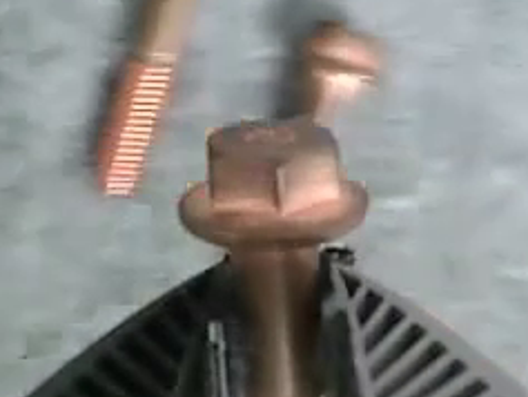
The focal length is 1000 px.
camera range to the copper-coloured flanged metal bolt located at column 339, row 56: 20.4 centimetres
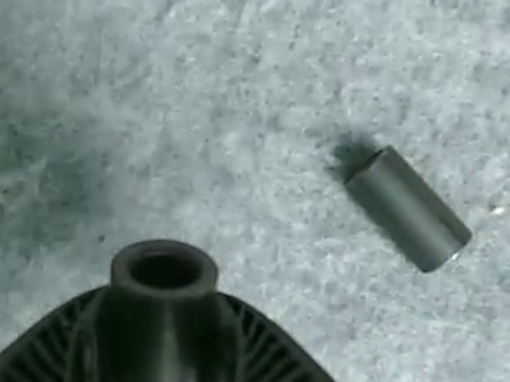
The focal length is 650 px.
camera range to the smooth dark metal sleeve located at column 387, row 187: 17.6 centimetres
